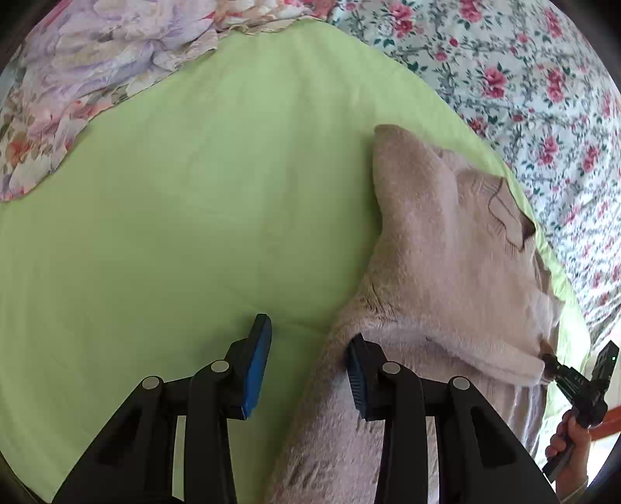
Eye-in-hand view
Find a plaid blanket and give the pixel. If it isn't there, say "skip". skip
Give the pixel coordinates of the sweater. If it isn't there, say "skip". 446,251
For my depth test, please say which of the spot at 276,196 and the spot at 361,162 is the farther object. the spot at 361,162
